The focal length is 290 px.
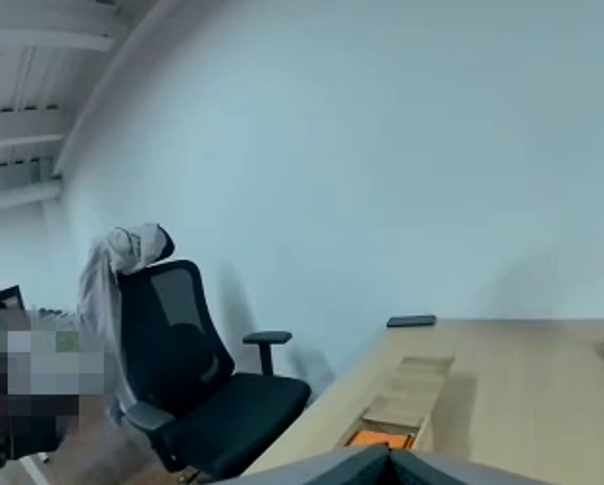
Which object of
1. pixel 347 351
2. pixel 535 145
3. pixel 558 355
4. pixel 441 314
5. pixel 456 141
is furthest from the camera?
pixel 347 351

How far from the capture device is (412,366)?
508 mm

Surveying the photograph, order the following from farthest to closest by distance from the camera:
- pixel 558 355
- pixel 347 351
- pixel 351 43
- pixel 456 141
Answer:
1. pixel 347 351
2. pixel 351 43
3. pixel 456 141
4. pixel 558 355

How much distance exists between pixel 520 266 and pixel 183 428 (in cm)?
130.7

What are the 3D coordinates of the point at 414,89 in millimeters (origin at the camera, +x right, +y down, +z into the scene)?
(318, -492, 835)

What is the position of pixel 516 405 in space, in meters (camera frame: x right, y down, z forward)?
(0.374, 0.290, 0.370)

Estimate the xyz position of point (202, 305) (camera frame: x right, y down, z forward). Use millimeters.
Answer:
(-465, 274, 1368)

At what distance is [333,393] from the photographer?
1.974ft

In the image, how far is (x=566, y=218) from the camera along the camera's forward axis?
0.58 metres

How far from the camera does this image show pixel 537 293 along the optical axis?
647 mm

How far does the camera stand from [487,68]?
686 mm

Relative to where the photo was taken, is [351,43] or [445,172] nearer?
[445,172]

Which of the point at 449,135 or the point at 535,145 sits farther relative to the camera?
the point at 449,135

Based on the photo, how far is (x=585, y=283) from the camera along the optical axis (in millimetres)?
552

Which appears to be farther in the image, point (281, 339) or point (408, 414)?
point (281, 339)

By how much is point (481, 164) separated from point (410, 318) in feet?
1.79

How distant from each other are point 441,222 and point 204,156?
119.5cm

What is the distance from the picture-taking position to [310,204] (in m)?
1.13

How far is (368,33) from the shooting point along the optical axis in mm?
910

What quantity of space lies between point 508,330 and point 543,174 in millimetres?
464

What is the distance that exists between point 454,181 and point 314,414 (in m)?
0.74

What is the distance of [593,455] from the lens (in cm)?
19.9

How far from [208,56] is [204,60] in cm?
3.2
